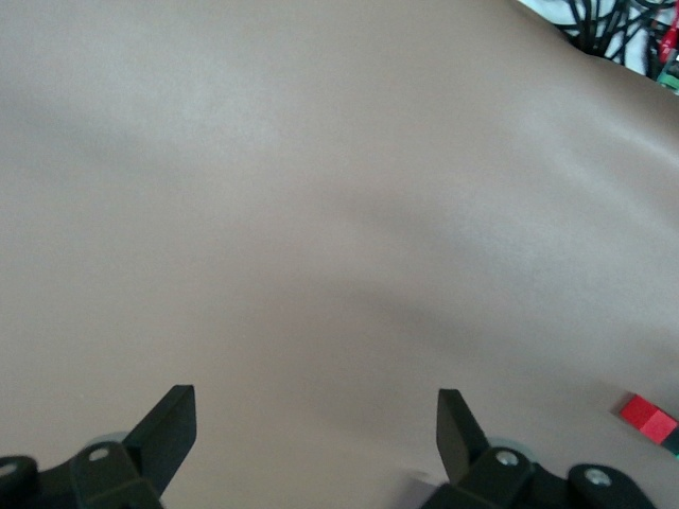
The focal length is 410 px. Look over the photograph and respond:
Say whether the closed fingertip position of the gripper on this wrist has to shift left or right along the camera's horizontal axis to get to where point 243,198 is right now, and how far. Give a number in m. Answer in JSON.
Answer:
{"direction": "left", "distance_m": 0.093}

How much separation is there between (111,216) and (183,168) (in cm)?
9.2

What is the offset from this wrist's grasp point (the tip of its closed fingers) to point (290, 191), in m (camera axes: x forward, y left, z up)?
(0.265, 0.044, 0.133)

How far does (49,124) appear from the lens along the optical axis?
404mm

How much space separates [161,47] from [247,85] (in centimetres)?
8.8

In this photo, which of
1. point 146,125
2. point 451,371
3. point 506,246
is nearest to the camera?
point 146,125

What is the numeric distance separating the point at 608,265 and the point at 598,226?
4.8 cm

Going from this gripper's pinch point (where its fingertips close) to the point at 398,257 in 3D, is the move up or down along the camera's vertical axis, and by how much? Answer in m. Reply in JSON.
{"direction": "up", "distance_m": 0.064}

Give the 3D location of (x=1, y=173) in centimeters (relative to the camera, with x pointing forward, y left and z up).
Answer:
(41.3, 34.5, 8.7)

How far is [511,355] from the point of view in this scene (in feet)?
1.58

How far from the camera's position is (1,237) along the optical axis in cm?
42.7

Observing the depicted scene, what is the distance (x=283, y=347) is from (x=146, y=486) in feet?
1.26

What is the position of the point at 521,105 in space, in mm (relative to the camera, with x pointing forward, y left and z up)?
(422, -185, 159)

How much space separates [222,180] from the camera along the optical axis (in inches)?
16.67

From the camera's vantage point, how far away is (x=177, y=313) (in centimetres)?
45.3

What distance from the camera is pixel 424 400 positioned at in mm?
489

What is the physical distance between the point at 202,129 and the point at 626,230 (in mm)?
471

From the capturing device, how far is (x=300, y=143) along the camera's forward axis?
1.375ft

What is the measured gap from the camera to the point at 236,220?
433mm

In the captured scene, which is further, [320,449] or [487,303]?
[320,449]

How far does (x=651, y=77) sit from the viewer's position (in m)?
0.40

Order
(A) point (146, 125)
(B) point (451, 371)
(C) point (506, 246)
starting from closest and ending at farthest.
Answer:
(A) point (146, 125), (C) point (506, 246), (B) point (451, 371)

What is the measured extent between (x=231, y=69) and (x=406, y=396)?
0.40 meters

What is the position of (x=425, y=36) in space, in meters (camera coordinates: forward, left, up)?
(0.403, -0.082, 0.220)

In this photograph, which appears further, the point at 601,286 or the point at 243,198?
the point at 601,286

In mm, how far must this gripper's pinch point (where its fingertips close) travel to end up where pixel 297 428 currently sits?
359

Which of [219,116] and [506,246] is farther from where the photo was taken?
[506,246]
